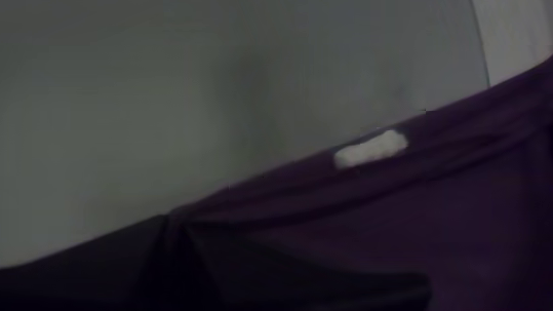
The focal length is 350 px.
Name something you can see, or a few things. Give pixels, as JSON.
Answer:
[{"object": "t-shirt", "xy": [474, 198]}]

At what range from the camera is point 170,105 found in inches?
27.03

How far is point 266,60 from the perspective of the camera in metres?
0.761

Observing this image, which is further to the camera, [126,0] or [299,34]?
[299,34]

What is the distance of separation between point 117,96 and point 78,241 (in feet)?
1.042

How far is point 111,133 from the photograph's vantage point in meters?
0.643

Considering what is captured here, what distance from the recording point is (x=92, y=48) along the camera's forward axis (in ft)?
1.991

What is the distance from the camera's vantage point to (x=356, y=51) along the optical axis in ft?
2.820

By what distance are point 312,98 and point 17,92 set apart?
64.5cm

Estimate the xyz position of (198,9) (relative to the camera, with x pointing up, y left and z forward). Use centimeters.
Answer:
(30.6, 15.2, 68.7)

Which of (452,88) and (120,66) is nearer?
(120,66)

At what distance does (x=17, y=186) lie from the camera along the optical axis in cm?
57.2

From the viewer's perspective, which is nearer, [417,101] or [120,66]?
[120,66]

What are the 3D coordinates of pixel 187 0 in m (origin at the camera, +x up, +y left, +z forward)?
(0.326, 0.174, 0.675)

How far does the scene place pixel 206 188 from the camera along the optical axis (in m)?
0.738

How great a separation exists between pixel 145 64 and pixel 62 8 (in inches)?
8.38

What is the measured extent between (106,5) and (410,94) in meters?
0.815

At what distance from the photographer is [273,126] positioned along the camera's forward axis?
2.576ft
